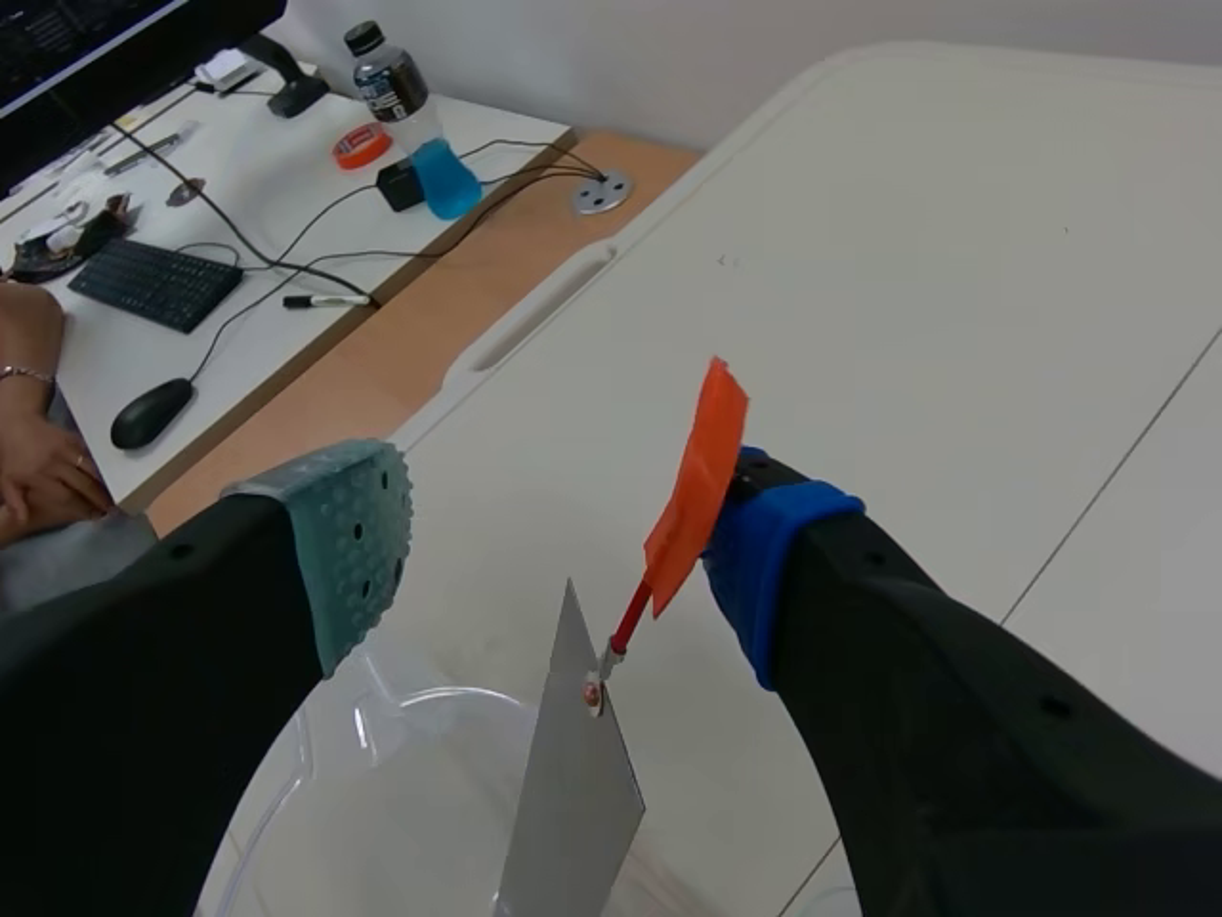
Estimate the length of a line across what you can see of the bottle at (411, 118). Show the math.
Actual span: about 6.0 cm
Opposite edges: (388, 133), (434, 105)
Apparent span = sqrt((434 - 388)^2 + (133 - 105)^2) = 54 px
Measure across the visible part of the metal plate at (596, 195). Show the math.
Actual span: about 7.1 cm
Opposite edges: (573, 206), (630, 180)
Apparent span = sqrt((630 - 573)^2 + (206 - 180)^2) = 63 px
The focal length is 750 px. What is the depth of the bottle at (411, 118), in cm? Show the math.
Depth = focal length * actual span / apparent span = 750 * 6.0 / 54 = 83.3 cm
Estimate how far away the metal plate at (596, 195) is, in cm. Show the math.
Depth = focal length * actual span / apparent span = 750 * 7.1 / 63 = 84.5 cm
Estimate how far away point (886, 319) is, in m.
0.323
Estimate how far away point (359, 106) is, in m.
1.206
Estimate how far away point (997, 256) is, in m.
0.326
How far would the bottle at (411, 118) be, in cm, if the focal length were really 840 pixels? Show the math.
Depth = focal length * actual span / apparent span = 840 * 6.0 / 54 = 93.3 cm
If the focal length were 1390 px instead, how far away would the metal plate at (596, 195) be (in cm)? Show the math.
Depth = focal length * actual span / apparent span = 1390 * 7.1 / 63 = 156.7 cm
